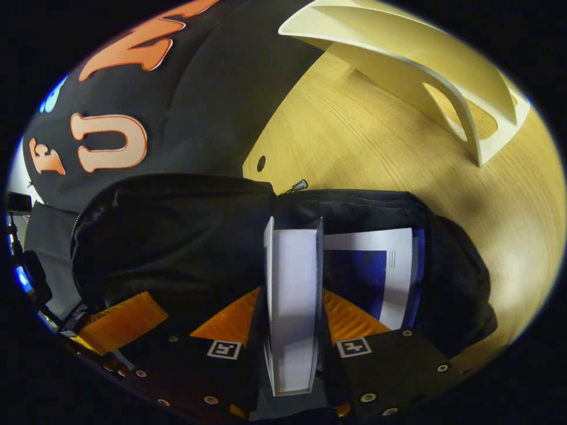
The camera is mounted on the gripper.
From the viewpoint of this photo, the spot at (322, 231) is 4.3 inches away.
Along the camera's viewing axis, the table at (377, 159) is 8.6 inches out.
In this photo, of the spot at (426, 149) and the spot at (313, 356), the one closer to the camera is the spot at (313, 356).
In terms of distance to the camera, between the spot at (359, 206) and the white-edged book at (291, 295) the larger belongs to the spot at (359, 206).
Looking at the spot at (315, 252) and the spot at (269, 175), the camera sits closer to the spot at (315, 252).
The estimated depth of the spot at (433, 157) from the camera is 5.8 inches.
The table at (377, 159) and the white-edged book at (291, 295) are 8.3 inches apart.
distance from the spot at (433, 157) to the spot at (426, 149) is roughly 0.6 inches
